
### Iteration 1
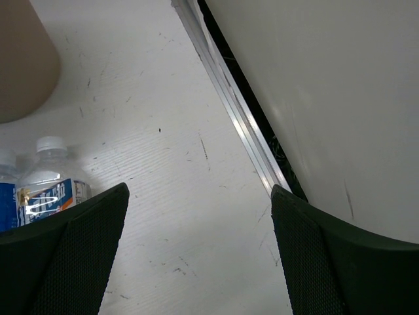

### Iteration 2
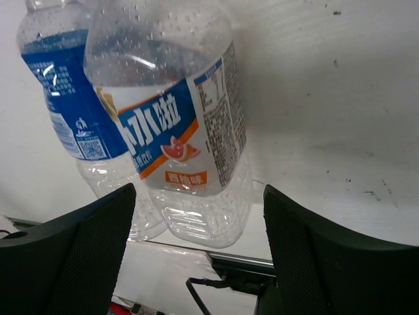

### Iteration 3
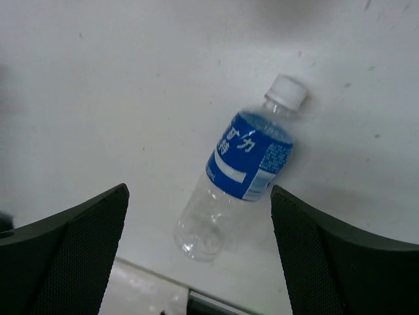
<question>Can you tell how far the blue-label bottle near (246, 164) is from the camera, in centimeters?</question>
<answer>21.6 centimetres</answer>
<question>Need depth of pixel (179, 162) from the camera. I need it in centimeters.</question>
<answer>32.8 centimetres</answer>
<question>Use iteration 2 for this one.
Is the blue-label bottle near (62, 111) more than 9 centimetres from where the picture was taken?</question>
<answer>yes</answer>
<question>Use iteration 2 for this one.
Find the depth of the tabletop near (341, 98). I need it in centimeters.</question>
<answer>14.4 centimetres</answer>
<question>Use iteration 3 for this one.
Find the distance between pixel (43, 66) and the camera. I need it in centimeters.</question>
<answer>37.9 centimetres</answer>
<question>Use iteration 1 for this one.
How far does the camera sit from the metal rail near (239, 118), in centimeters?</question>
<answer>38.3 centimetres</answer>
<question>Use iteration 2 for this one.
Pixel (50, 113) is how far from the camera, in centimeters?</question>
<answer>14.9 centimetres</answer>
